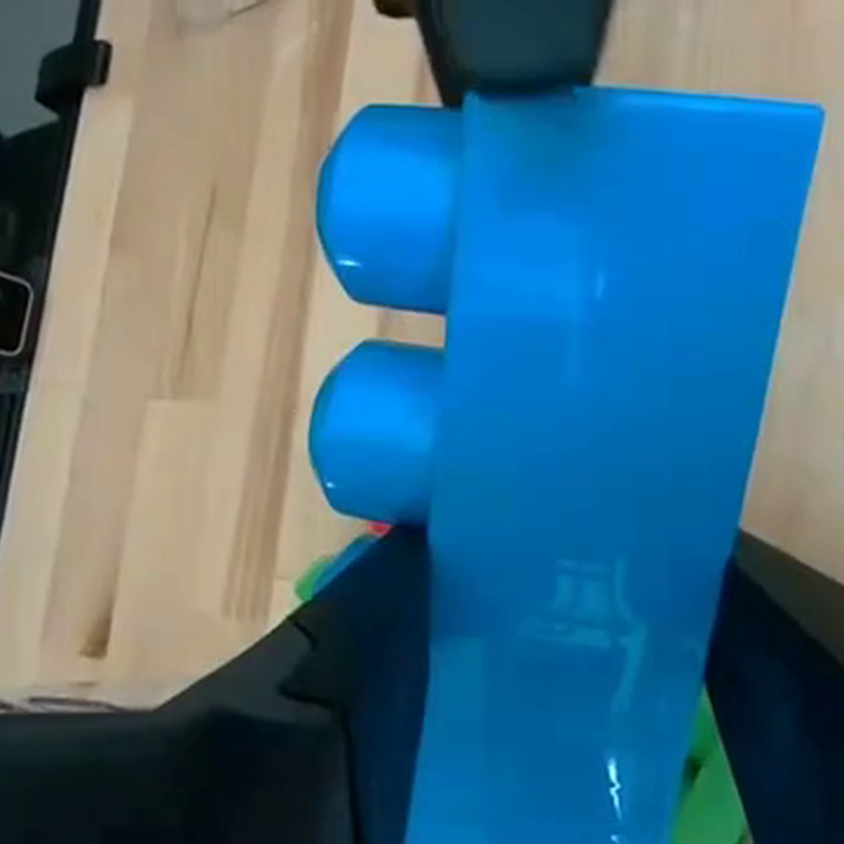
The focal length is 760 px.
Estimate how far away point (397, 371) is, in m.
0.097
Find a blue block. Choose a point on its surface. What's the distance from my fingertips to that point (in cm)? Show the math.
Where the fingertips would meet: pixel (559, 555), depth ≈ 10.9 cm
Blue block: pixel (577, 219), depth ≈ 8.3 cm
Ahead = object depth - fingertip depth = 8.3 - 10.9 = -2.6 cm
Right of the fingertips ≈ 0.0 cm
Down from the fingertips ≈ -4.1 cm
Straight-line distance = √(ahead² + right² + down²) = √((-2.6)² + 0.0² + (-4.1)²) = 4.9 cm
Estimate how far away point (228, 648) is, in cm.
34.3
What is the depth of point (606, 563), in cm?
9.4
